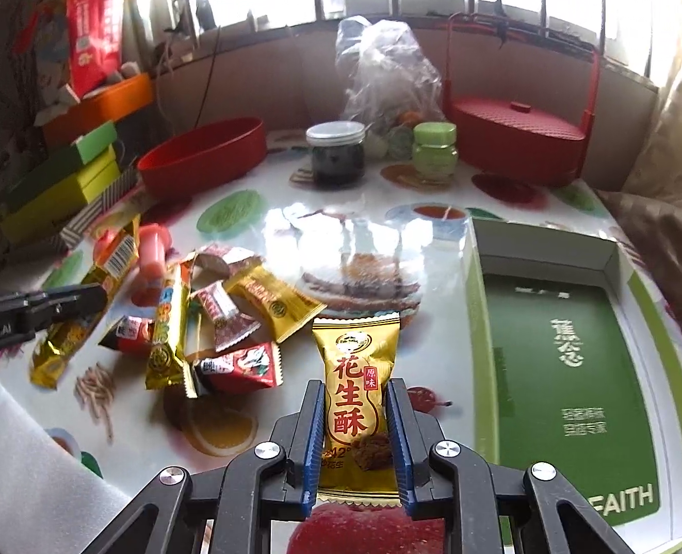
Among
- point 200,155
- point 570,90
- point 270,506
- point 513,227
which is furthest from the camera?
point 570,90

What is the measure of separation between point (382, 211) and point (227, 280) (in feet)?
0.538

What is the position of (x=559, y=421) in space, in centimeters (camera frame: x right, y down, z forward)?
(12.6, 8.0, 13.6)

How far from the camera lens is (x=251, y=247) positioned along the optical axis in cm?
28.8

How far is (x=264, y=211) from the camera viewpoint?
33.5 centimetres

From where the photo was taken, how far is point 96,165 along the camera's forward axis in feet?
1.380

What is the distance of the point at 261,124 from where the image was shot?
0.442 m

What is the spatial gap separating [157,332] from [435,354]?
186mm

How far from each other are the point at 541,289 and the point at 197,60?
2.435 ft

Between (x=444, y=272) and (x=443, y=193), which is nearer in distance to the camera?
(x=444, y=272)

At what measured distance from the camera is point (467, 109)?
0.370 meters

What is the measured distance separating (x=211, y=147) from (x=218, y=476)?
1.958ft

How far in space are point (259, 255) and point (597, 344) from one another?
0.285m

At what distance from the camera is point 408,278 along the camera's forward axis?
0.779 feet

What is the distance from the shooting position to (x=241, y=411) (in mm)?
170

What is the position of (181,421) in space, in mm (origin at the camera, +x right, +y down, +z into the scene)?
(-101, 88, 166)

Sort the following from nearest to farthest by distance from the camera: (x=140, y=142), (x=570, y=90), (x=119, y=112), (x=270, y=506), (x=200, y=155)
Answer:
(x=270, y=506) → (x=200, y=155) → (x=570, y=90) → (x=119, y=112) → (x=140, y=142)

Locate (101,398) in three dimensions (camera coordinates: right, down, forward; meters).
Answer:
(-0.186, 0.087, 0.179)

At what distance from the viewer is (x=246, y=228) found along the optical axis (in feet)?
1.032

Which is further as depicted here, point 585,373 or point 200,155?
point 200,155

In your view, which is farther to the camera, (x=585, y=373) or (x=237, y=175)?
(x=237, y=175)

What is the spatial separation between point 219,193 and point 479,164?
348 millimetres

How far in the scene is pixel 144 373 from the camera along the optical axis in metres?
0.194
